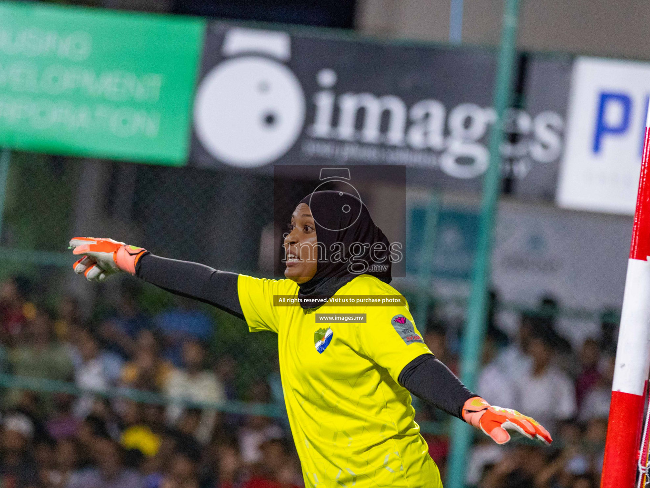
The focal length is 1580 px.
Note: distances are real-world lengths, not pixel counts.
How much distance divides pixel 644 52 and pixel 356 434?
1274 cm

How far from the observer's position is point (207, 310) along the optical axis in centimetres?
1629

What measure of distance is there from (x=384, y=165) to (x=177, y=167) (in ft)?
23.4

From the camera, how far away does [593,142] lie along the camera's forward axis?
11.3m

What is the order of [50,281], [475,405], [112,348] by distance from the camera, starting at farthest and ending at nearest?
1. [50,281]
2. [112,348]
3. [475,405]

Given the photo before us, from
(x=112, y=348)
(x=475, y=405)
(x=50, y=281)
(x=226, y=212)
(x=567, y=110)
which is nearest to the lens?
(x=475, y=405)

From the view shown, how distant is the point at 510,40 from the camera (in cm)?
1068

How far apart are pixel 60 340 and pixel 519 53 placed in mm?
5089

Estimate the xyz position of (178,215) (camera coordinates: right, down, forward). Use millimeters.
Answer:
(-1728, -339, 18688)

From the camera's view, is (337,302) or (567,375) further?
(567,375)

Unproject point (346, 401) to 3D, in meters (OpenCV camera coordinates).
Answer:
(0.07, 0.51, 5.19)

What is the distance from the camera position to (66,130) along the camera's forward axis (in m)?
12.0

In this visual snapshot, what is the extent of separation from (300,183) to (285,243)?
32.7ft

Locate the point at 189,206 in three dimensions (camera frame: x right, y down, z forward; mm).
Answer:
(-1676, -469, 19657)

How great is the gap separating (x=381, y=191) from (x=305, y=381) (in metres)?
14.6

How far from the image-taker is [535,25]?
1876cm

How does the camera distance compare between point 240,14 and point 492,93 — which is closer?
point 492,93

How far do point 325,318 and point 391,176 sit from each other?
6767 mm

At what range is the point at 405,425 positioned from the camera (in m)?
5.28

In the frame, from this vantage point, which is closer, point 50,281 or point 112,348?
point 112,348

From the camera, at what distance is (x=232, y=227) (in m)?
23.2

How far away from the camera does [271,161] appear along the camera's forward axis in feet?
38.6

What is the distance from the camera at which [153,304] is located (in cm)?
1710
